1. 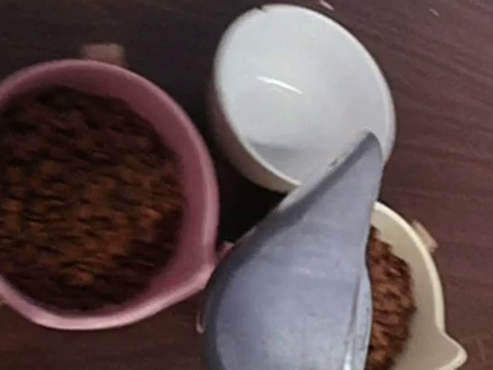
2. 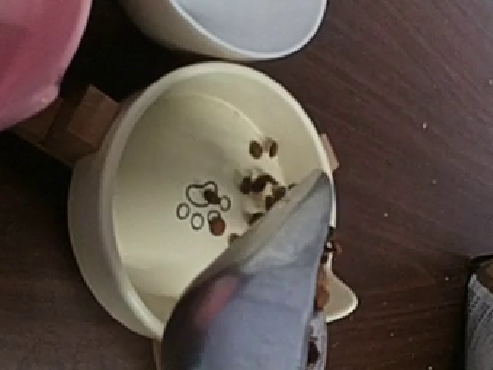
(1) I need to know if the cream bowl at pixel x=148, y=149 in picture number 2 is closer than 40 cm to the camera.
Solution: Yep
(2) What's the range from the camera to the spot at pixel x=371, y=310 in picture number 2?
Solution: It's about 35.6 cm away.
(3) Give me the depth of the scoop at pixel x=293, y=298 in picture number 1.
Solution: 9.7 cm or so.
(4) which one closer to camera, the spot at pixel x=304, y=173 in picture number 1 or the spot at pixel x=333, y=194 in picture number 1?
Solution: The spot at pixel x=333, y=194 in picture number 1 sits closer.
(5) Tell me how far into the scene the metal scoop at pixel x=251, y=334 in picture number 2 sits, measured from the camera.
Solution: Maybe 9.5 cm.
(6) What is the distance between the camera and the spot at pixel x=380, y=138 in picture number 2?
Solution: 38.1 cm.
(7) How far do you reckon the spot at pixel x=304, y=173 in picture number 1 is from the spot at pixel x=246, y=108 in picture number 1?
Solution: It comes to 5.4 cm.
